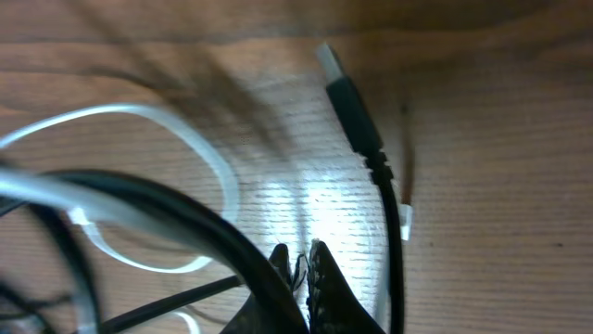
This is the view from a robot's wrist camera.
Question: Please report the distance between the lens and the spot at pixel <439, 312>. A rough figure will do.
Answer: about 6 inches

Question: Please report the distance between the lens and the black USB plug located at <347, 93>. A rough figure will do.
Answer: about 5 inches

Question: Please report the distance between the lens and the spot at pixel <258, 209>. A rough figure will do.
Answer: about 6 inches

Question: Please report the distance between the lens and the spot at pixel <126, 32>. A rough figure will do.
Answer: about 5 inches

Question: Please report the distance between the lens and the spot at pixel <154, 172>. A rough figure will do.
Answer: about 6 inches

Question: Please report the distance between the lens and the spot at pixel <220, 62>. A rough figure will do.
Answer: about 5 inches

